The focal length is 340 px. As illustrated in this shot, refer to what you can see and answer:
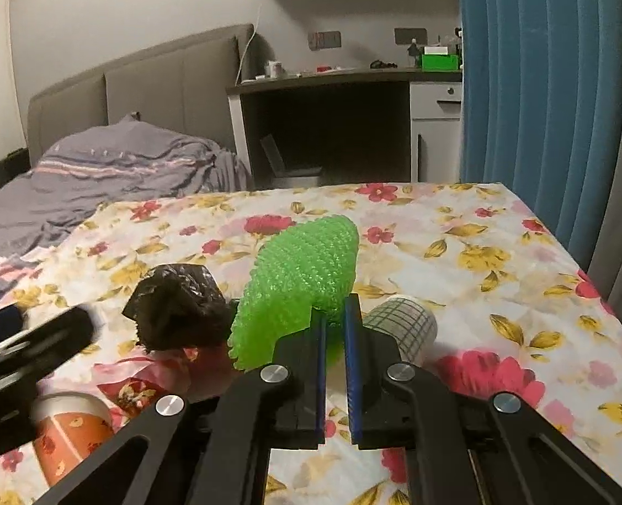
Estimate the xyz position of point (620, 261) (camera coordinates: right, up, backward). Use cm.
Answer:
(46.1, -2.7, -35.5)

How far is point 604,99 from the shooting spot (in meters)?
0.319

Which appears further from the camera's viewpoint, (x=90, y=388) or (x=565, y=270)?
(x=565, y=270)

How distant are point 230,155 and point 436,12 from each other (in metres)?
1.288

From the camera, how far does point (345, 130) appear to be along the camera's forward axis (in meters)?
1.463

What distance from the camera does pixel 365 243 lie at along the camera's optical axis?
40.5 cm

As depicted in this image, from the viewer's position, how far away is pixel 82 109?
63.53 inches

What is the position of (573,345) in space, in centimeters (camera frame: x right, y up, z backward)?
(21.9, -8.5, -21.8)

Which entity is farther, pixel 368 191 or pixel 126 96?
pixel 126 96

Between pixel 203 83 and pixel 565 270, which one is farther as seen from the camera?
pixel 203 83

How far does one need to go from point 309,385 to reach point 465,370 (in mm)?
195

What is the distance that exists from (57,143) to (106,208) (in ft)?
4.420

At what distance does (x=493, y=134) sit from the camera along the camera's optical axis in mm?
861

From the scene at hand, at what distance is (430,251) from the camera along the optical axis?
0.373 meters

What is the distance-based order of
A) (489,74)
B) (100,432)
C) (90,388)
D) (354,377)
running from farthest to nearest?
(489,74) → (90,388) → (100,432) → (354,377)

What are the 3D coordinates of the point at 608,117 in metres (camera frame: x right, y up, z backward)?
(0.434, 0.188, -0.326)

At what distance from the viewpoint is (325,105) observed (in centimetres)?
143.0

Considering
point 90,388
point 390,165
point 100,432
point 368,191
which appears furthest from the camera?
point 390,165

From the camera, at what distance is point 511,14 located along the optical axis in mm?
587

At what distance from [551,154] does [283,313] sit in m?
0.697

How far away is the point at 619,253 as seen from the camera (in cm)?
35.7

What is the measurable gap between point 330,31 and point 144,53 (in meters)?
1.075

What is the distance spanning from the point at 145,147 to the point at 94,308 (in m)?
1.321
